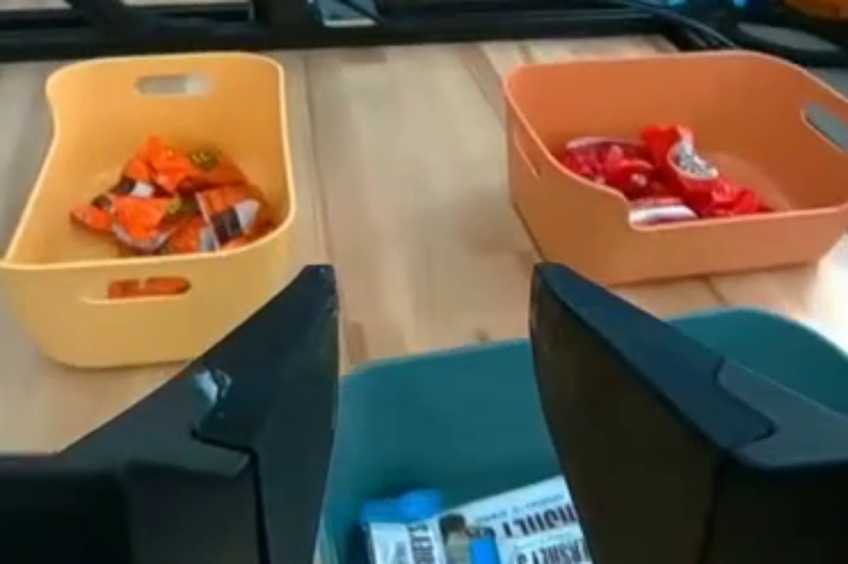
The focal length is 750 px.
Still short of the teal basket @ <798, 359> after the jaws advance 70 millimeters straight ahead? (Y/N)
Y
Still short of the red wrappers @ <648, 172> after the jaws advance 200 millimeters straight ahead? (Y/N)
Y
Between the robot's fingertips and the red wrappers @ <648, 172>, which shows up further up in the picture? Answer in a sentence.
The red wrappers @ <648, 172> is further up in the picture.
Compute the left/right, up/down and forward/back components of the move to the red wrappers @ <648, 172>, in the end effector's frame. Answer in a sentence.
The fingertips will meet the red wrappers @ <648, 172> after a gripper-frame move of 155 millimeters right, 104 millimeters down and 343 millimeters forward.
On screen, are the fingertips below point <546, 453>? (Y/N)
N.
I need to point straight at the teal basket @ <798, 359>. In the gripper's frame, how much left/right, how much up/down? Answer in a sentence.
The alignment correction needed for the teal basket @ <798, 359> in gripper coordinates is 150 millimeters right and 110 millimeters down.
